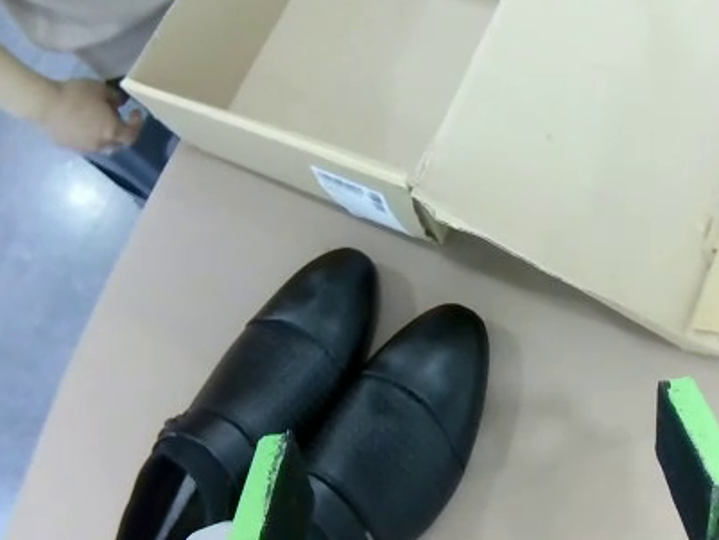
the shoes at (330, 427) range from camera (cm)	38.2
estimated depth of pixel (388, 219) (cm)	41.8
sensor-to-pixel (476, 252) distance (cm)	43.3
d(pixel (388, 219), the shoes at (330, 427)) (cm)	13.7
